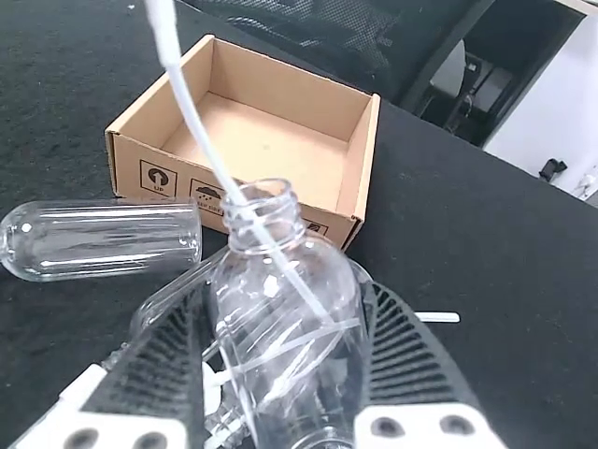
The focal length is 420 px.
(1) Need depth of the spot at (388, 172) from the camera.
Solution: It's about 35.5cm away.
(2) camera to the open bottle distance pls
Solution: The depth is 11.6cm.
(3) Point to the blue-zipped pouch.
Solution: I don't see any blue-zipped pouch in this image.
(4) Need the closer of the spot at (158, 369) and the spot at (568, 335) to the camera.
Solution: Should be the spot at (158, 369).
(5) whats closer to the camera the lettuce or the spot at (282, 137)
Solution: I can't find the lettuce in this picture.
